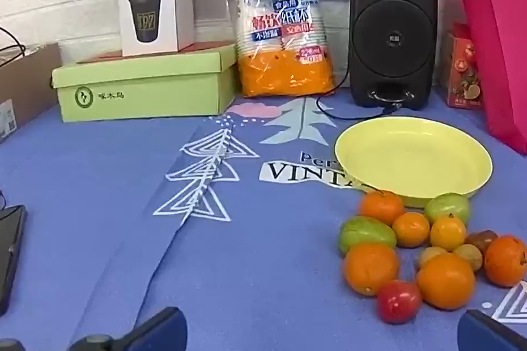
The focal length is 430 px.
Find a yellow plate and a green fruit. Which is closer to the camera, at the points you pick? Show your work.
Yellow plate: at (419, 160), depth ≈ 50.8 cm
Green fruit: at (360, 228), depth ≈ 36.0 cm
Compare the depths: 36.0 < 50.8
Closer: green fruit
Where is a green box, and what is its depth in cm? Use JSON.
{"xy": [192, 81], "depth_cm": 56.3}
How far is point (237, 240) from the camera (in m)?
0.378
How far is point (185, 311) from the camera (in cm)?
30.7
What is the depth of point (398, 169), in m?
0.490
